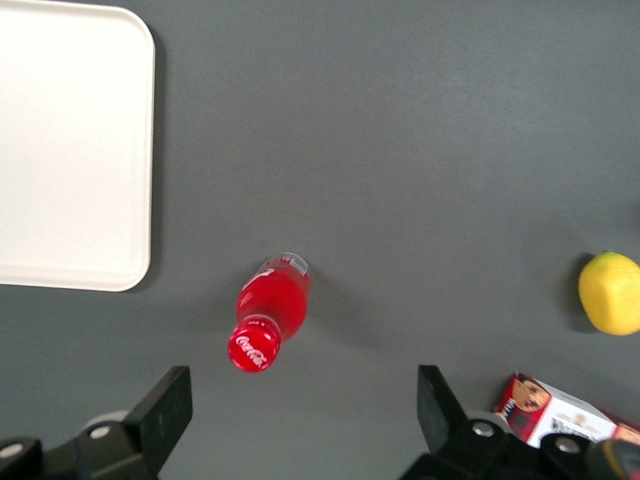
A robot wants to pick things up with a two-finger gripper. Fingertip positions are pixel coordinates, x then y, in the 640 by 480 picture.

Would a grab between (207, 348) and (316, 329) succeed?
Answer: Yes

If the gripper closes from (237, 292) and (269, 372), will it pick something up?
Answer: Yes

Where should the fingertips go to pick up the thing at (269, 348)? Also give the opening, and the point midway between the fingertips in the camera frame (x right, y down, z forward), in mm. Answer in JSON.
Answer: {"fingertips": [[221, 317], [297, 344]], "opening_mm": 51, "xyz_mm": [-41, 57, 244]}

